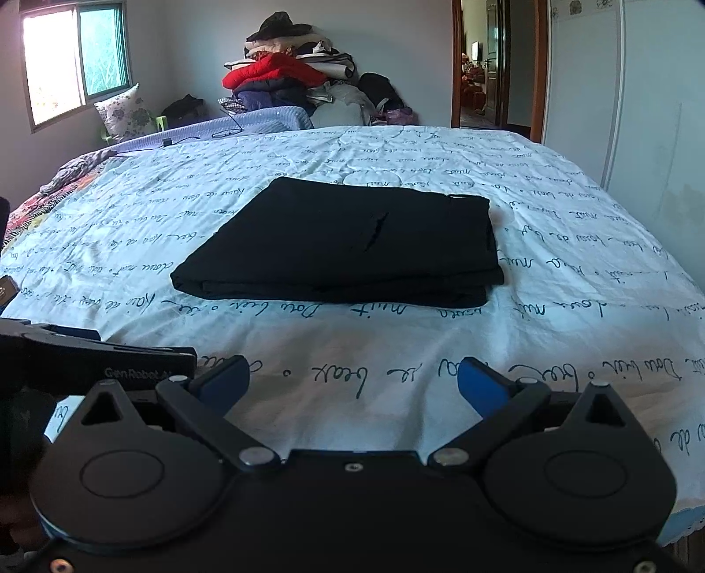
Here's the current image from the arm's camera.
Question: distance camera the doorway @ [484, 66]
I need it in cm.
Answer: From where the picture was taken, the doorway @ [484, 66] is about 333.5 cm away.

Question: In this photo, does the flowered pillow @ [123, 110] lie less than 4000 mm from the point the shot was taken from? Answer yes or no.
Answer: yes

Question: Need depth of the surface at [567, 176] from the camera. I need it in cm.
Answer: The surface at [567, 176] appears at a camera distance of 46.9 cm.

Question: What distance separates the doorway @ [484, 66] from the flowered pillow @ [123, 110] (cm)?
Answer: Going straight from the doorway @ [484, 66] to the flowered pillow @ [123, 110] covers 417.0 cm.

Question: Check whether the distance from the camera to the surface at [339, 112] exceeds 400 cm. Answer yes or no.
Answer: no

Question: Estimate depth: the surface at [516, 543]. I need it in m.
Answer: From the viewpoint of this photo, the surface at [516, 543] is 0.033 m away.

